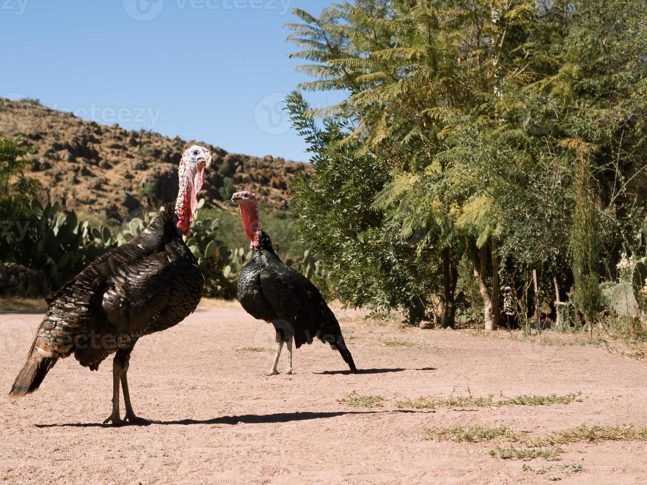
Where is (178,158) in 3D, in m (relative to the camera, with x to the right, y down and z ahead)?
(-10.55, -6.16, 51.10)

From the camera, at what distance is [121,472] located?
13.9 feet

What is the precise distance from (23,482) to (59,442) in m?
0.93

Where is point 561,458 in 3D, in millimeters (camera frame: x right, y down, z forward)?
(1476, 1339, 4399)

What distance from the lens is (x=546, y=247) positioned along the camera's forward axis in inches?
467

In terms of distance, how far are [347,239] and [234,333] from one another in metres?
2.94

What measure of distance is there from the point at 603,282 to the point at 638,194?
10.3 feet

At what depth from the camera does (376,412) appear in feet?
19.4

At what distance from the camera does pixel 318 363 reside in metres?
9.32

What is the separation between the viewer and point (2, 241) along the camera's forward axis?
18.9 m

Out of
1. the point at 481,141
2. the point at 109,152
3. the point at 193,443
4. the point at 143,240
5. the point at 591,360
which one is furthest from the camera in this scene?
the point at 109,152

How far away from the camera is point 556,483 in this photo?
154 inches

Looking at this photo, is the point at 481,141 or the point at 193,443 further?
the point at 481,141

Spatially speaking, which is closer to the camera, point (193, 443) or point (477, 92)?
point (193, 443)

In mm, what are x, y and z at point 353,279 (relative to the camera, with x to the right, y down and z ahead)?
(608, 753, 14188)

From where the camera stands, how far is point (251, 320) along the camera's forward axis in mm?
16235

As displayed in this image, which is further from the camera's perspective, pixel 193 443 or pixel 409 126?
pixel 409 126

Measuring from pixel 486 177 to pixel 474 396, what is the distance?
5748 mm

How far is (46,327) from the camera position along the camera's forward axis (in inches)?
212

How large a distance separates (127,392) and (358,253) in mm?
8562

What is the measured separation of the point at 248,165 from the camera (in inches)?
2351

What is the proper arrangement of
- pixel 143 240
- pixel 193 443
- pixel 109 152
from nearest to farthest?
pixel 193 443 < pixel 143 240 < pixel 109 152

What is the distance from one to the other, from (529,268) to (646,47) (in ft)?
14.4
